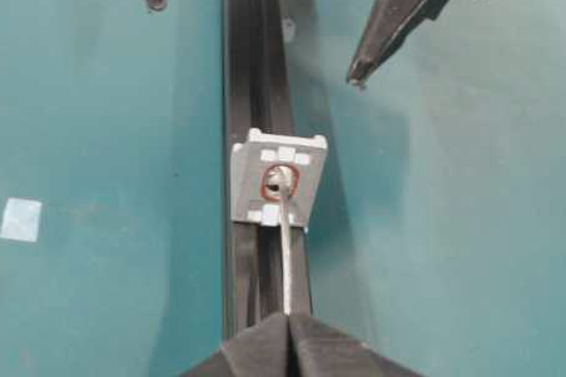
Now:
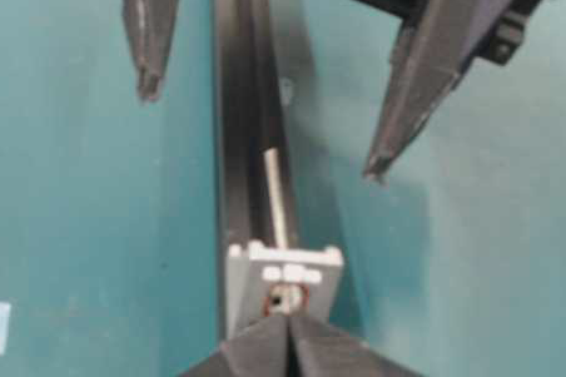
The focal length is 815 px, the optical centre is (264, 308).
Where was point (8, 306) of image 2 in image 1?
[39, 204]
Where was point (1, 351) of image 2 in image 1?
[35, 240]
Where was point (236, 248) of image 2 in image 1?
[238, 145]
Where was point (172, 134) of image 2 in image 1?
[182, 64]
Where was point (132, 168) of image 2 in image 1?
[146, 92]
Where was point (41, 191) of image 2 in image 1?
[66, 109]
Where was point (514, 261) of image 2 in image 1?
[486, 182]
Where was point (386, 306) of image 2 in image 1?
[369, 216]
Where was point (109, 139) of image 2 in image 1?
[126, 67]
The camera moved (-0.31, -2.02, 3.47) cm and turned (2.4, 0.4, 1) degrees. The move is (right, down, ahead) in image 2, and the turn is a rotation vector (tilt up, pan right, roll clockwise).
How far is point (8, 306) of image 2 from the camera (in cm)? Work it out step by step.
Same point in image 1: (39, 204)
Lens distortion: small
Corrected for the turn = (39, 204) rotated by (-2.4, -0.4, -1) degrees = (32, 242)
Disparity in y = 242 - 306 = -64 px
Pixels from centre = 242 - 308 = -66 px
Depth = (focal length · move down - pixels from centre · move ahead) / disparity = (815 · (-2.02) - (-66) · 3.47) / (-64) = (-1646.3 - (-229.02)) / (-64) = -1417.28 / (-64) = 22.1 cm
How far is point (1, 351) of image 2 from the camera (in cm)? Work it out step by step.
Same point in image 1: (35, 240)
Lens distortion: small
Corrected for the turn = (35, 240) rotated by (-2.4, -0.4, -1) degrees = (29, 278)
Disparity in y = 278 - 351 = -73 px
Pixels from centre = 278 - 308 = -30 px
Depth = (focal length · move down - pixels from centre · move ahead) / disparity = (815 · (-2.02) - (-30) · 3.47) / (-73) = (-1646.3 - (-104.1)) / (-73) = -1542.2 / (-73) = 21.1 cm
